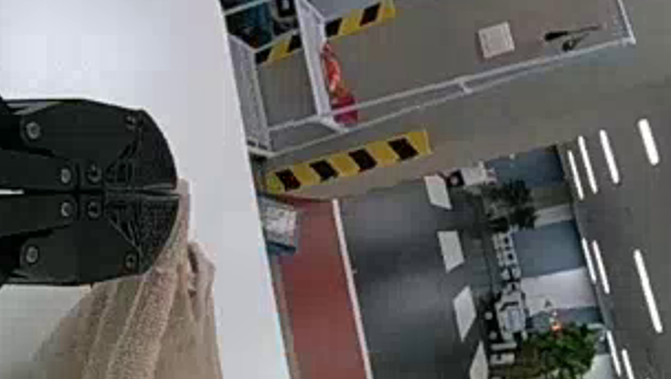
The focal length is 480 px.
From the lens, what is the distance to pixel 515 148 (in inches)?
96.83

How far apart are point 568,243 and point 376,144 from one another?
1275.9 centimetres

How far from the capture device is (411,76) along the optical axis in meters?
2.069

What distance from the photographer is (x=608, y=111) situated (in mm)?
2023

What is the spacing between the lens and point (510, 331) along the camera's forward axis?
8781 mm

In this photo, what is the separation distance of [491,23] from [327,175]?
0.952m

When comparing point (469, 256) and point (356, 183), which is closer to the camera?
point (356, 183)

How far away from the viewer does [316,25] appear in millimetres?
2068

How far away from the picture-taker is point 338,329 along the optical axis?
9.233 feet

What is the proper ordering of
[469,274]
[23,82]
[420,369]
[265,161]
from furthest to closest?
[469,274], [420,369], [265,161], [23,82]

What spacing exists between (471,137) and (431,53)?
0.402 m

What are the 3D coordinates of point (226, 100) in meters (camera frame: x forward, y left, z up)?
(0.545, 0.124, 0.102)

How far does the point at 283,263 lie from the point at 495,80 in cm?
128.5

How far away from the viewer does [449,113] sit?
1.987 meters

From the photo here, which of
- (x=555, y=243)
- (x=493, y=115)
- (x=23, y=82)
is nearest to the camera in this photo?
(x=23, y=82)

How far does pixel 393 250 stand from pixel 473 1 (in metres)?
2.707

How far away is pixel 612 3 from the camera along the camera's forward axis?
71.04 inches

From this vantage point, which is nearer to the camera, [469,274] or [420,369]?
[420,369]

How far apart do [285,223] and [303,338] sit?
0.645 metres

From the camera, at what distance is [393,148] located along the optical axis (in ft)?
6.825

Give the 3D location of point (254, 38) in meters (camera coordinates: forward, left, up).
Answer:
(2.363, 0.397, 0.747)

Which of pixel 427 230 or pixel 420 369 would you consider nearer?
pixel 420 369

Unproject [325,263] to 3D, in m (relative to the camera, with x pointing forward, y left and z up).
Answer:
(2.853, 0.058, -0.441)
